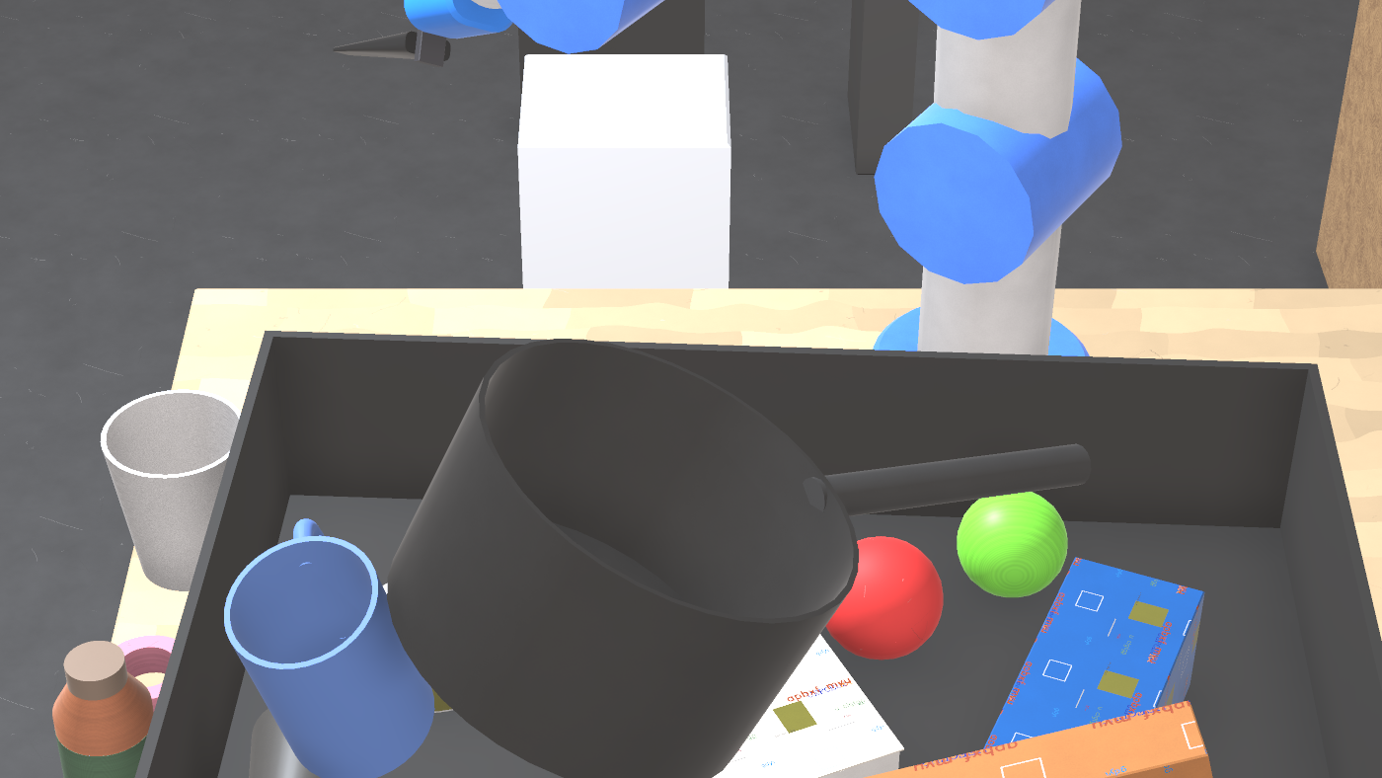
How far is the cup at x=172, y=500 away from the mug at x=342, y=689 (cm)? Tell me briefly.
27 centimetres or so.
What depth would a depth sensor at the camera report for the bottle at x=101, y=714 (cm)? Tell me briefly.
About 136 centimetres.
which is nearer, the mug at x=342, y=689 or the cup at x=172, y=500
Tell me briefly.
The mug, by the look of it.
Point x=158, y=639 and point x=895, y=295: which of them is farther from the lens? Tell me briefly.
Point x=895, y=295, by depth.
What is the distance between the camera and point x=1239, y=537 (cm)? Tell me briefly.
Maybe 160 centimetres.
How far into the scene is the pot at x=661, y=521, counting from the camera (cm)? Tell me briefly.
Close to 140 centimetres.
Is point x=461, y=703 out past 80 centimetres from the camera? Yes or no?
Yes
